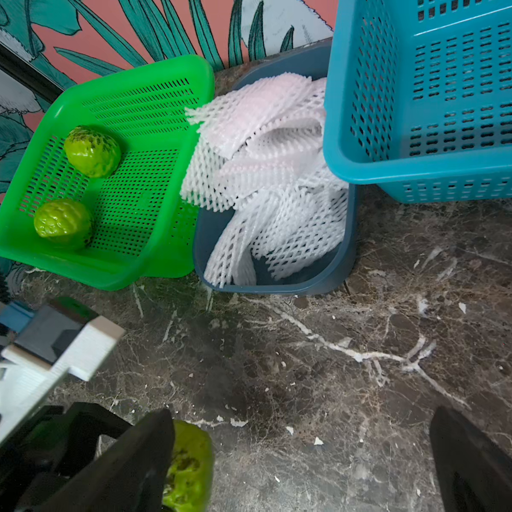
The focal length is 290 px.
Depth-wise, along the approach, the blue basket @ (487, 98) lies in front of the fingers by 25 cm.
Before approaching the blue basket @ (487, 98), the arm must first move 18 cm right and 10 cm up.
